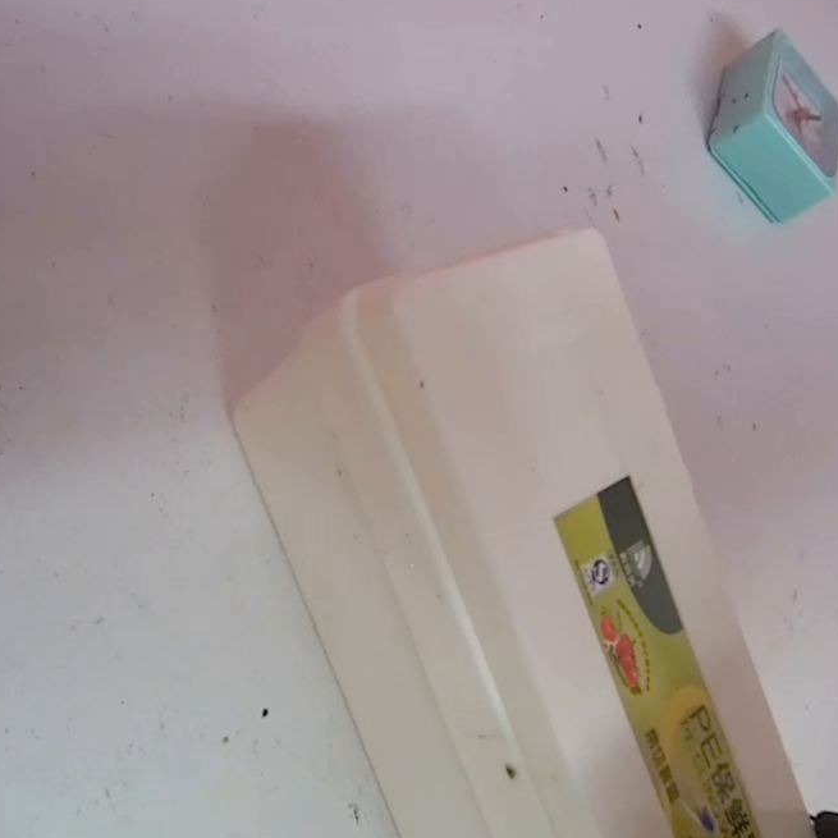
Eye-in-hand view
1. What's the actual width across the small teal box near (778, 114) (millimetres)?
Around 65 mm across.
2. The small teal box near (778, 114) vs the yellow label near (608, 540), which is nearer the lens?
The yellow label is closer.
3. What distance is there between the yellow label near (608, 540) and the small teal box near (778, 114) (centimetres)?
roughly 28.7 cm
